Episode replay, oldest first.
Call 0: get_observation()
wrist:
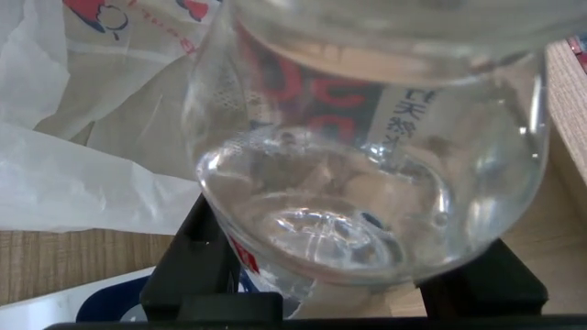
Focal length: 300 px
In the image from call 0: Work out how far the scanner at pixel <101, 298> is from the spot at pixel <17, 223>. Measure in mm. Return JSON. {"estimate_mm": 44}
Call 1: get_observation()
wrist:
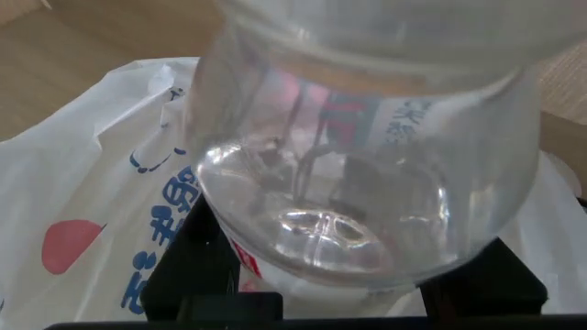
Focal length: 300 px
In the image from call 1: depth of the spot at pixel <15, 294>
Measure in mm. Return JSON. {"estimate_mm": 120}
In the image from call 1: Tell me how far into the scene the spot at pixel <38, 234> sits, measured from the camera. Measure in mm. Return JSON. {"estimate_mm": 123}
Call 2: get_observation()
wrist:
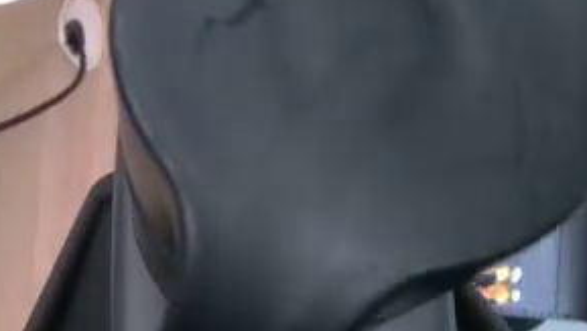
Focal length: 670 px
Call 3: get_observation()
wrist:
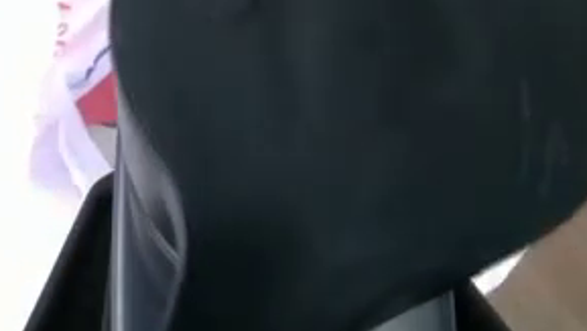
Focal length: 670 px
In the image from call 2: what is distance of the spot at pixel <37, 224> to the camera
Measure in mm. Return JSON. {"estimate_mm": 426}
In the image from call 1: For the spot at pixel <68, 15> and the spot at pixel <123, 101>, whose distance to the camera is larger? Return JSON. {"estimate": "spot at pixel <68, 15>"}
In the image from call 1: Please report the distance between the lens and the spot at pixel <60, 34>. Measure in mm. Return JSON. {"estimate_mm": 363}
